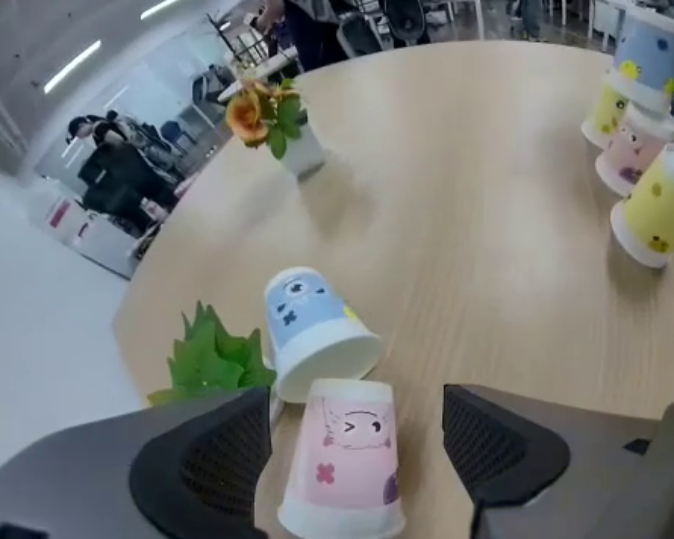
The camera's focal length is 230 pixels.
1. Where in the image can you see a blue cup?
(312, 326)
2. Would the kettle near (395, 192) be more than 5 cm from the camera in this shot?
Can't see any kettle.
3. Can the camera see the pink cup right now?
Yes.
